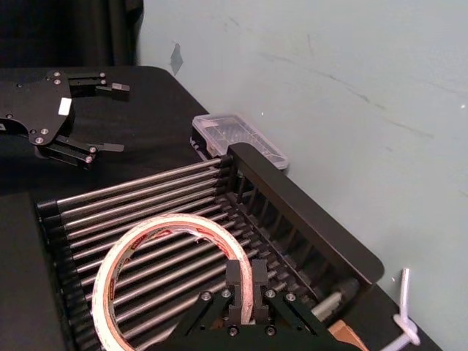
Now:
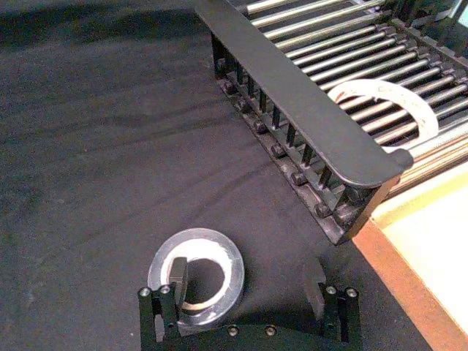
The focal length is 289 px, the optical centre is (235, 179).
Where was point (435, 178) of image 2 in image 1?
out of view
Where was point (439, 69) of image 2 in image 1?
[257, 252]
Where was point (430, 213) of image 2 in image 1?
out of view
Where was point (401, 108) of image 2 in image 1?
hidden
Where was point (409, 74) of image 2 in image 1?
hidden
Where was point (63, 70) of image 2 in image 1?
out of view
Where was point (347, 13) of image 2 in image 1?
[181, 194]
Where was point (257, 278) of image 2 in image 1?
out of view
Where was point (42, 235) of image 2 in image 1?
out of view
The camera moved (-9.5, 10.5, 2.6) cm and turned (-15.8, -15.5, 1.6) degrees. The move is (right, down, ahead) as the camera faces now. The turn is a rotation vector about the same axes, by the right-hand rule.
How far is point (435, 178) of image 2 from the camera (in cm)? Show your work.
Match in image 1: out of view, so can't triangulate
Estimated depth ≈ 18.9 cm
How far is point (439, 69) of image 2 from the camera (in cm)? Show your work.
Match in image 1: (257, 252)
Lens distortion: small
Corrected for the turn = (257, 252) rotated by (15.8, 15.5, -1.6) degrees = (339, 170)
Disparity in y = 170 - 69 = 101 px
Pixels from centre = 170 - 179 = -9 px
Depth = (focal length · move down - pixels from centre · move ahead) / disparity = (289 · 10.5 - (-9) · 2.6) / 101 = (3034.5 - (-23.4)) / 101 = 3057.9 / 101 = 30.3 cm
